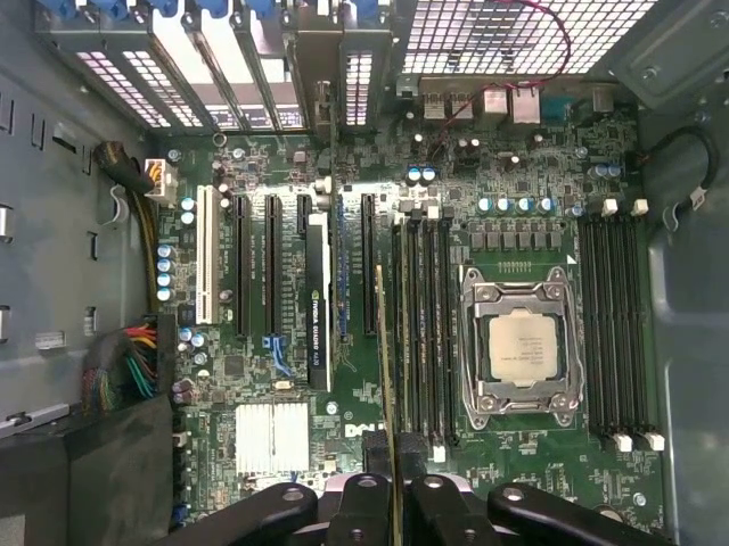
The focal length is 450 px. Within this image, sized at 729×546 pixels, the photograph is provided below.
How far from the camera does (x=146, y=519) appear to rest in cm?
22.3

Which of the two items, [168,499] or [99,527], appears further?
[168,499]

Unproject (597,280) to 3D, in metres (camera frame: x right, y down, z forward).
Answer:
(0.154, 0.000, 0.295)

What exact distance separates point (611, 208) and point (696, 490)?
0.580 feet

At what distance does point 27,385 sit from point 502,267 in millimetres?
259

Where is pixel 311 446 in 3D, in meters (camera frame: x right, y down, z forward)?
(-0.032, 0.105, 0.283)

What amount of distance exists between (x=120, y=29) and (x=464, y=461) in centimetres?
29.2

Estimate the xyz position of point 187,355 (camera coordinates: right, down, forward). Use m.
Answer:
(-0.111, 0.048, 0.284)

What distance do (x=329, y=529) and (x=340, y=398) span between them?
19.2 cm

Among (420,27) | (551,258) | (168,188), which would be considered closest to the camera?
(420,27)

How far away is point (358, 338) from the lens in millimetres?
289

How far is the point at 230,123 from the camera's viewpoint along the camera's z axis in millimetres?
281

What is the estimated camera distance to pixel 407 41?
232 millimetres

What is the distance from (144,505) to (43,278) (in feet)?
0.392

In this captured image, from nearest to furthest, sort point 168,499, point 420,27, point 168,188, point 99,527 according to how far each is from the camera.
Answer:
point 99,527, point 420,27, point 168,499, point 168,188

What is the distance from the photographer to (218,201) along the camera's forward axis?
28.7 centimetres

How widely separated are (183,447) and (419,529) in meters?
0.219

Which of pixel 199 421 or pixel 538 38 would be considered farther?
pixel 199 421

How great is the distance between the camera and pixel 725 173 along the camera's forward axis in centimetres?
24.0

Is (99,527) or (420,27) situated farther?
(420,27)

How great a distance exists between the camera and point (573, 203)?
0.297 metres

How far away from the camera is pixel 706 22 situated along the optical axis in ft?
0.650

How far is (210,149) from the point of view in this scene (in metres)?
0.295
